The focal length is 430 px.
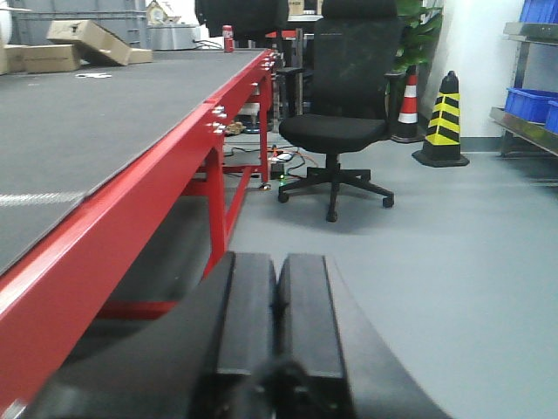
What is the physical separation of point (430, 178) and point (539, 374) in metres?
1.562

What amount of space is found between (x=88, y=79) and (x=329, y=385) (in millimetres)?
1599

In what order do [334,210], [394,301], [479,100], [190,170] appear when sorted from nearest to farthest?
[190,170] < [394,301] < [334,210] < [479,100]

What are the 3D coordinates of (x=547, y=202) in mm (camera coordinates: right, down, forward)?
(1468, 72, 2293)

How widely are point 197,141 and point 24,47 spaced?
3.814 feet

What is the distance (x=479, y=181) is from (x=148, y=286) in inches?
79.07

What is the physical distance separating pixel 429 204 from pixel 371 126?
566 mm

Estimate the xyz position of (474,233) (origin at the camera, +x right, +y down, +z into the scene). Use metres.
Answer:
(0.953, 0.205, 2.013)

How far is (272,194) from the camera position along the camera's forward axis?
2504mm

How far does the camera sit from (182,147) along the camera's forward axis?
2.721 ft

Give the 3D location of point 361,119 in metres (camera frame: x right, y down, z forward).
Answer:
(0.483, -0.369, 2.267)

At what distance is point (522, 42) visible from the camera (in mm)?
2753

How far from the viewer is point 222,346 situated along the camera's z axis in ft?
0.273

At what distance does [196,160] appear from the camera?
908mm

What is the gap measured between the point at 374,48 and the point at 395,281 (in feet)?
4.104

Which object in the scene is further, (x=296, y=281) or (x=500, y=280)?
(x=500, y=280)

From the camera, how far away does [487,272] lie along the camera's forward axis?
1712 millimetres

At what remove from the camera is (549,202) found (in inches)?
90.73

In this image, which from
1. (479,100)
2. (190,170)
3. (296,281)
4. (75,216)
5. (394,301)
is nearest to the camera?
(296,281)

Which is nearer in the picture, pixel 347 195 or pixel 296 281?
pixel 296 281

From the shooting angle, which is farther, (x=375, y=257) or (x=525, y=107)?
(x=525, y=107)

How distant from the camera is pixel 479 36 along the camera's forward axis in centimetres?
286.3

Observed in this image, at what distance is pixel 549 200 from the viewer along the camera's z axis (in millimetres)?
2328
